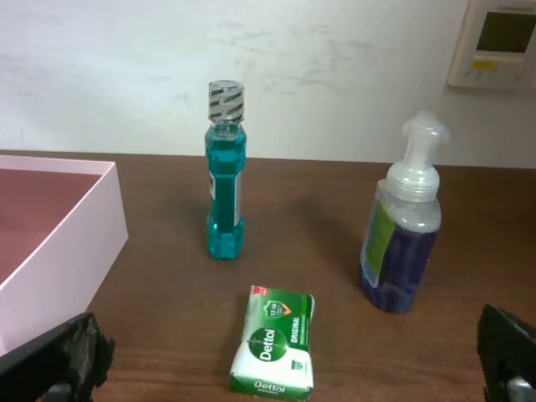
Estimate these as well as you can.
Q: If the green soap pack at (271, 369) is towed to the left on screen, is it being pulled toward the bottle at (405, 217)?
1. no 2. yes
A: 1
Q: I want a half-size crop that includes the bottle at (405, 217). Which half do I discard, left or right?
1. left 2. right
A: 1
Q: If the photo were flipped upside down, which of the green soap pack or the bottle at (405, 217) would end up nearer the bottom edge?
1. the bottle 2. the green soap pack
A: 1
